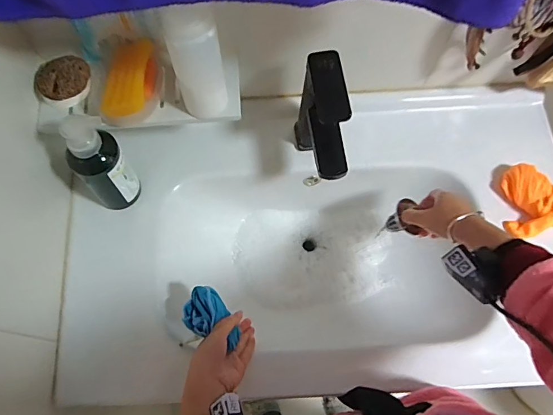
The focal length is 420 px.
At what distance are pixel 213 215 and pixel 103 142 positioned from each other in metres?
0.247

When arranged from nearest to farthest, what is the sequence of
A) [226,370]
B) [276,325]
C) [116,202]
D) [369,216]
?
[226,370], [116,202], [276,325], [369,216]

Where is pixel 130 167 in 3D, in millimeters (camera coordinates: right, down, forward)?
(-227, -61, 637)

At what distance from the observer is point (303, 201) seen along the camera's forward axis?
0.807 meters

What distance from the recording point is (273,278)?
754 millimetres

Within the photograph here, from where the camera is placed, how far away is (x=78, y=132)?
0.515 meters

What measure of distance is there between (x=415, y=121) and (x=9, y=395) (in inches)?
29.51

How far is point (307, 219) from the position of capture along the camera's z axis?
2.629 feet

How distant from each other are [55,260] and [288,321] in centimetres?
38.9

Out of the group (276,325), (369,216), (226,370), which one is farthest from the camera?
(369,216)

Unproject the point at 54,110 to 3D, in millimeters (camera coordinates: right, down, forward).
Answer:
(-314, -137, 582)

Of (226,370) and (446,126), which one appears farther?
(446,126)

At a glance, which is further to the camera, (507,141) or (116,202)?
(507,141)

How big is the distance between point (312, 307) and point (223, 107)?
37.7 cm

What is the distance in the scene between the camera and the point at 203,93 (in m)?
0.539

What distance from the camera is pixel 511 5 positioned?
0.365 meters

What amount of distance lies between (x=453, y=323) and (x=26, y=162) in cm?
71.2

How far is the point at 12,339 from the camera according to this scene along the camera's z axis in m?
0.483

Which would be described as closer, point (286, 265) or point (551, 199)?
point (551, 199)

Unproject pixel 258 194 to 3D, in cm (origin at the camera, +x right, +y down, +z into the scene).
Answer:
(-3.5, -2.3, 79.0)

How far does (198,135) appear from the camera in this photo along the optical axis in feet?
2.358

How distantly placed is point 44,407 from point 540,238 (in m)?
0.782

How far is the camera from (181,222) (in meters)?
0.695
